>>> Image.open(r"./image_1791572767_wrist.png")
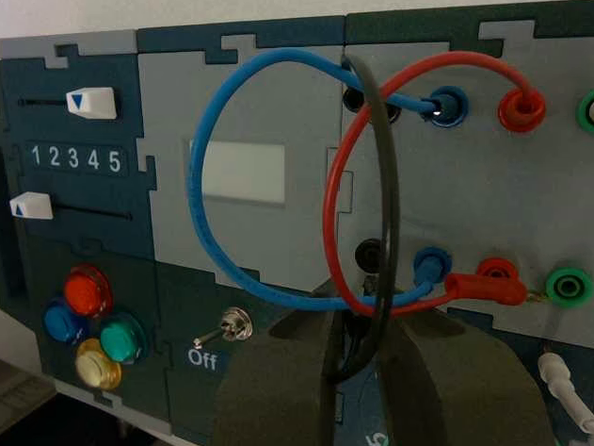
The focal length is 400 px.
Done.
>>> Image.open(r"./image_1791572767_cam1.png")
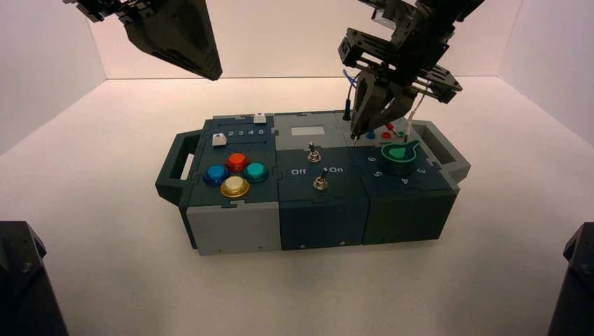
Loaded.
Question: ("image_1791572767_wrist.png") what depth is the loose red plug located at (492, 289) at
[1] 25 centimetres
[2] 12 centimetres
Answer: 2

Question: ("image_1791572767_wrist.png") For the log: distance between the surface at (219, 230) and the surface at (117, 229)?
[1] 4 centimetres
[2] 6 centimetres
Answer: 2

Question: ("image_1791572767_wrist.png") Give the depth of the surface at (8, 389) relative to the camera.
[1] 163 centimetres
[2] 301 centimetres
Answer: 1

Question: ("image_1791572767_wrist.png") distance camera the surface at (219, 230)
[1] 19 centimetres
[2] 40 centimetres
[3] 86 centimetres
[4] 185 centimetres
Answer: 1

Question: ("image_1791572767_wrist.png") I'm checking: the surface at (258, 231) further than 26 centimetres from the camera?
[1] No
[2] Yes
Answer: 1

